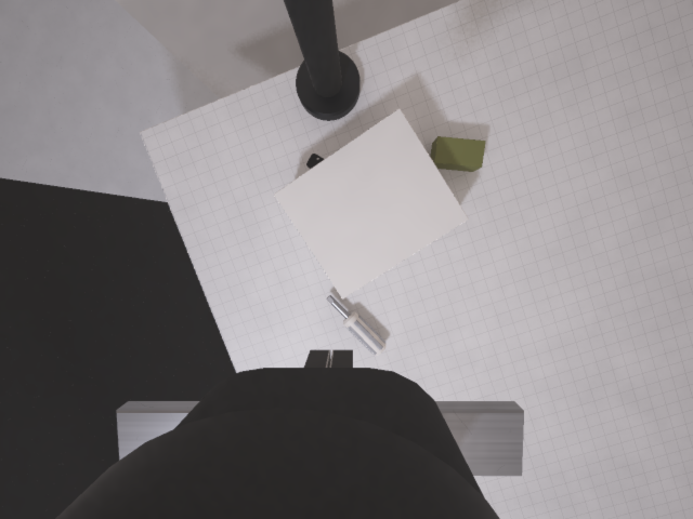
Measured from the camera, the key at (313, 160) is 17.9 inches away.
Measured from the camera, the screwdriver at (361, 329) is 17.7 inches away.
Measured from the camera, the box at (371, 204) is 15.0 inches away.
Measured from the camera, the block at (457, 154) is 16.3 inches away.
